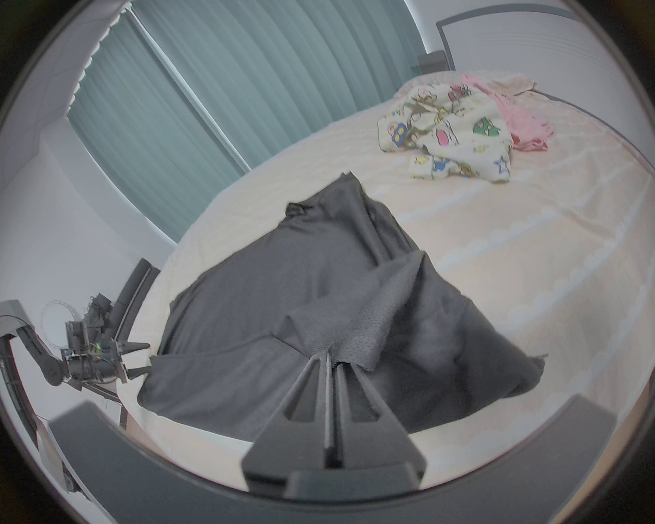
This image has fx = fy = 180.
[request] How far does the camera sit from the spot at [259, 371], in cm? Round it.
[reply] approximately 16 centimeters
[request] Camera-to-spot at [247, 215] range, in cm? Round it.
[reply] approximately 50 centimeters
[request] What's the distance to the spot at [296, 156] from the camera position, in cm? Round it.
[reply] approximately 71 centimeters
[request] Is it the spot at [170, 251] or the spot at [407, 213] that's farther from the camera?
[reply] the spot at [170, 251]
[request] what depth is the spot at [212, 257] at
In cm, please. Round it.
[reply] approximately 44 centimeters
